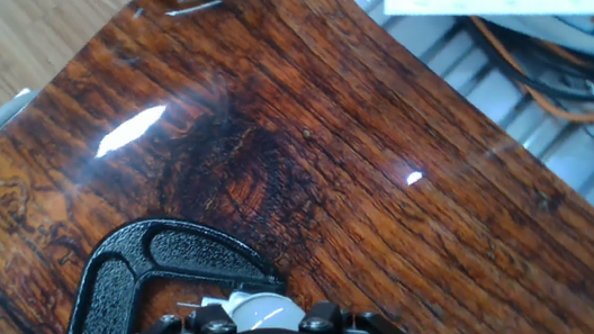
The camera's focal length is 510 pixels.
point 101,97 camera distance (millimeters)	374
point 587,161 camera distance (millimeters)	407
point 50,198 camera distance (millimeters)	357
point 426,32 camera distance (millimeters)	416
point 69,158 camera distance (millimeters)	364
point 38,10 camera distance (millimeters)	1271
